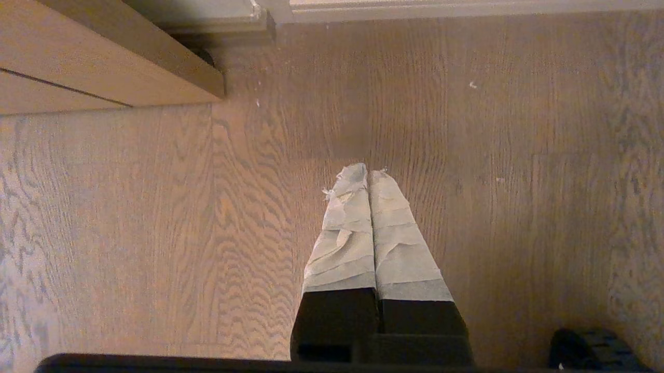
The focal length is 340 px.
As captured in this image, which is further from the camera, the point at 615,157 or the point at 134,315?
the point at 134,315

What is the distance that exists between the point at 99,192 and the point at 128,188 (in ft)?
0.172

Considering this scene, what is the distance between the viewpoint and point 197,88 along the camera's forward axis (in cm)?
45.3

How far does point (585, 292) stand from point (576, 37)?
408 millimetres

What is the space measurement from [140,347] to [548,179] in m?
0.749

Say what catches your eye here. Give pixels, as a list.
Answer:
- pale baseboard [467, 8]

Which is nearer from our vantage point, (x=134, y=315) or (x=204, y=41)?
(x=204, y=41)

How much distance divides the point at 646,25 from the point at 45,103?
0.908 m

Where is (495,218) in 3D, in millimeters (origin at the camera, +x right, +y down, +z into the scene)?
(264, 45, 545)

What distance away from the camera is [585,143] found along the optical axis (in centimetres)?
52.9

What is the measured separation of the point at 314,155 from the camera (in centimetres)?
55.2

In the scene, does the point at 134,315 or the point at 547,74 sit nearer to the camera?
the point at 547,74

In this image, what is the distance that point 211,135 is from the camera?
55.7 centimetres

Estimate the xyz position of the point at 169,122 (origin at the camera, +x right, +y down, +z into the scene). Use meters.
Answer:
(-0.272, -0.115, 0.559)

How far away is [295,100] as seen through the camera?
1.795ft

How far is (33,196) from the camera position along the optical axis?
581 millimetres

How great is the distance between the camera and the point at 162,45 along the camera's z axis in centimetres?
35.8

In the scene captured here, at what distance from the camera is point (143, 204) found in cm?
57.1
